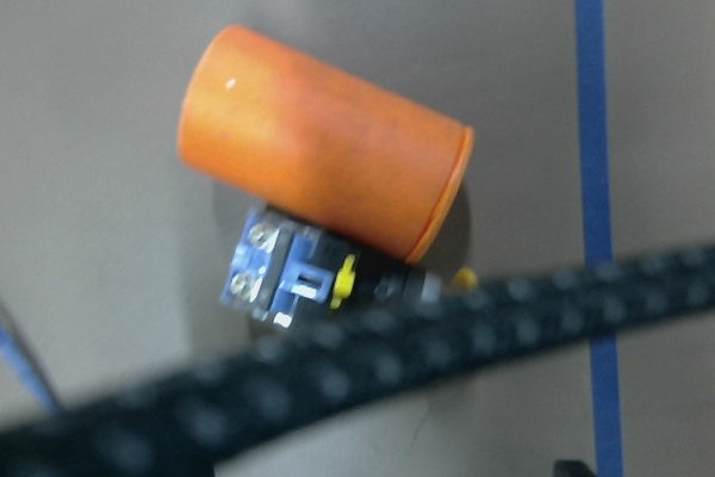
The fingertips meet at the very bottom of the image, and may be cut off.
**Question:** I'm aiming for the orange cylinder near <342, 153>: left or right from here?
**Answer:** Left.

